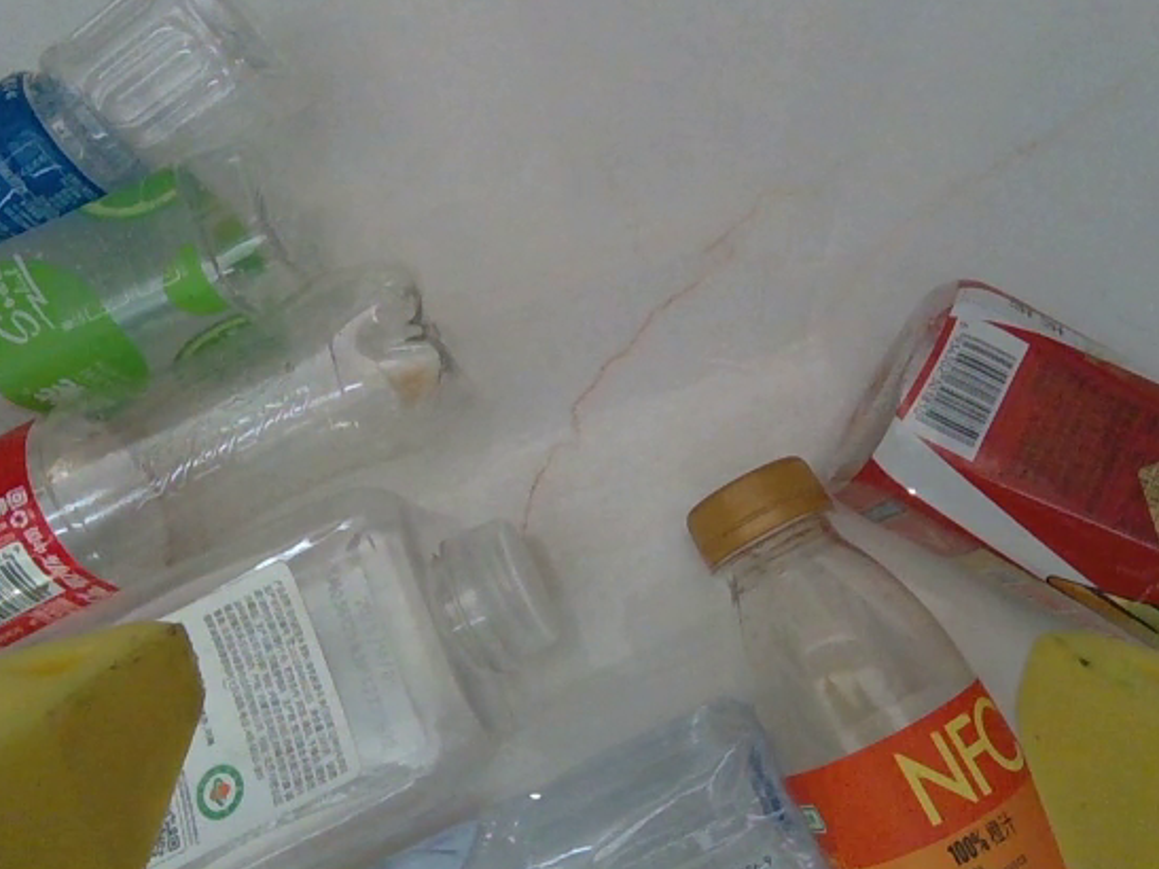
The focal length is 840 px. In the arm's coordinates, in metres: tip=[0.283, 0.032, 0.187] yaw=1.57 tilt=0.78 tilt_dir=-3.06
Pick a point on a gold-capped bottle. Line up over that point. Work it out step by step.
Gold-capped bottle: pixel (876, 711)
Spot straight below the gripper: (648, 646)
Offset right in the picture: about 0.057 m
Offset up in the picture: about -0.015 m
Picture right, in the arm's axes = (cos(yaw), sin(yaw)) = (cos(1.57), sin(1.57)) = (0.001, 1.000)
Picture up, in the arm's axes = (-sin(yaw), cos(yaw)) = (-1.000, 0.001)
Move = offset right * picture right + offset up * picture up = 0.057 * (0.001, 1.000) + (-0.015) * (-1.000, 0.001) = (0.015, 0.057) m
Target = tip + move = (0.283, 0.032) + (0.015, 0.057) = (0.298, 0.089) m
Distance to move = sqrt(0.015^2 + 0.057^2) = 0.059 m
Lined up before moving (within 0.02 m)? 0.059 >= 0.02, so no
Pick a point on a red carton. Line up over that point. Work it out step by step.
Red carton: pixel (1066, 444)
Spot straight below the gripper: (648, 646)
Offset right in the picture: about 0.105 m
Offset up in the picture: about 0.048 m
Picture right, in the arm's axes = (cos(yaw), sin(yaw)) = (cos(1.57), sin(1.57)) = (0.001, 1.000)
Picture up, in the arm's axes = (-sin(yaw), cos(yaw)) = (-1.000, 0.001)
Move = offset right * picture right + offset up * picture up = 0.105 * (0.001, 1.000) + 0.048 * (-1.000, 0.001) = (-0.048, 0.105) m
Target = tip + move = (0.283, 0.032) + (-0.048, 0.105) = (0.235, 0.137) m
Distance to move = sqrt((-0.048)^2 + 0.105^2) = 0.115 m
Lined up before moving (within 0.02 m)? 0.115 >= 0.02, so no
